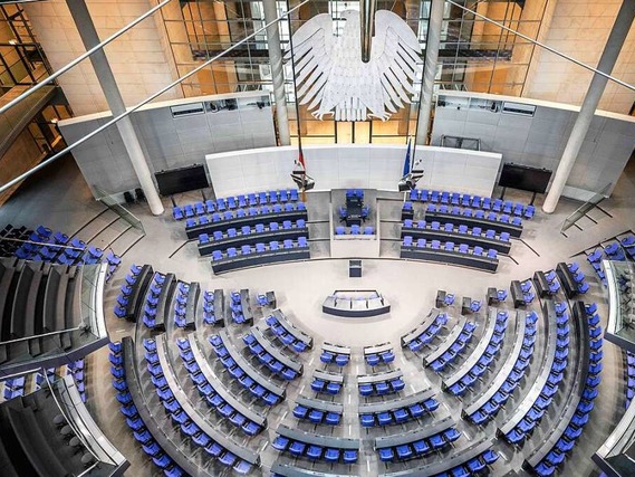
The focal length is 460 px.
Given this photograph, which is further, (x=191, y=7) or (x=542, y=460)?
(x=191, y=7)

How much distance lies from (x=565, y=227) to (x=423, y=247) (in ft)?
19.2

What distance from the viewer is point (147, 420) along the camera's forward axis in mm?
12337

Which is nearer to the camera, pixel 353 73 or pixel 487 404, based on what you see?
pixel 353 73

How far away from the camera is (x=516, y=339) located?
1419 cm

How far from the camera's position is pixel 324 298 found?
1634cm

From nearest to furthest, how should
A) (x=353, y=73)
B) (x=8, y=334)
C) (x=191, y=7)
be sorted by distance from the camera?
1. (x=353, y=73)
2. (x=8, y=334)
3. (x=191, y=7)

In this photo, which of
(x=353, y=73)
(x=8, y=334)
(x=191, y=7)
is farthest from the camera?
(x=191, y=7)

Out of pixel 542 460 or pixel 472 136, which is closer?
pixel 542 460

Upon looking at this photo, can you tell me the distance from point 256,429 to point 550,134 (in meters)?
15.1

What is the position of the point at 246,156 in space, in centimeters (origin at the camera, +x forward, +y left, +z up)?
(1906, 292, 334)

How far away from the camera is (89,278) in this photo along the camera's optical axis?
41.2 feet

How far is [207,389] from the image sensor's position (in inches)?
524

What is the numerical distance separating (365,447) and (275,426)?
2.57 m

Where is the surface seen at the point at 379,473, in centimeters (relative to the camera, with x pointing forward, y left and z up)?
(1214, -163, -612)

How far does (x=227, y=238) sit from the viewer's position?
17.9 metres

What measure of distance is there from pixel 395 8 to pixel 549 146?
8055mm

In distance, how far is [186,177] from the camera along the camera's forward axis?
767 inches

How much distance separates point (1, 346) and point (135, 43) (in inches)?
483

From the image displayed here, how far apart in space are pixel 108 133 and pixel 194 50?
4.76 m

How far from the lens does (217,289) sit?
1620 centimetres

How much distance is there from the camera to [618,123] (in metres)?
16.9

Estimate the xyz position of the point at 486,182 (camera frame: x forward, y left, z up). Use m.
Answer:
(18.99, -6.90, 2.28)
